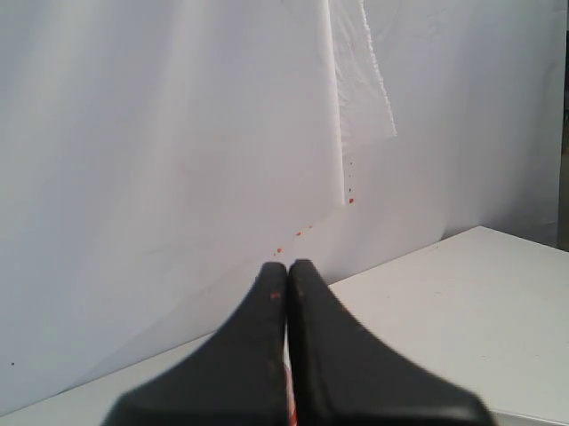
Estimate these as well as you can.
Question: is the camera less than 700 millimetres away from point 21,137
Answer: Yes.

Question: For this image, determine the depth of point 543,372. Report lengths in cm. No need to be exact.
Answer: I'd estimate 51 centimetres.

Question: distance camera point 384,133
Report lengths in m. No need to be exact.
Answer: It's roughly 0.72 metres from the lens.

